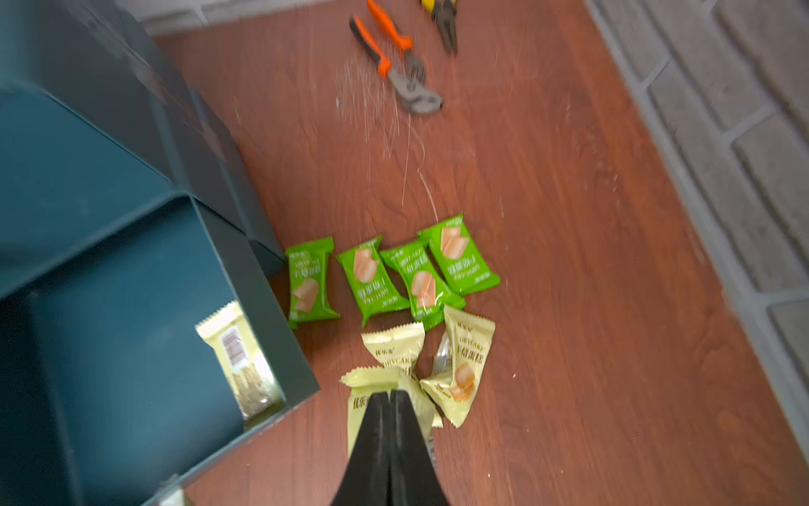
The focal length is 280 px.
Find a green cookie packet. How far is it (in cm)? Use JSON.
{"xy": [470, 276], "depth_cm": 26.7}
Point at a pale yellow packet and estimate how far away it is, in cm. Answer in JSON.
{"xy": [470, 331], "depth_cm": 24.8}
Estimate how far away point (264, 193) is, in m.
0.341
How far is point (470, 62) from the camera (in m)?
0.370
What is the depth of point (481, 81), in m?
0.359
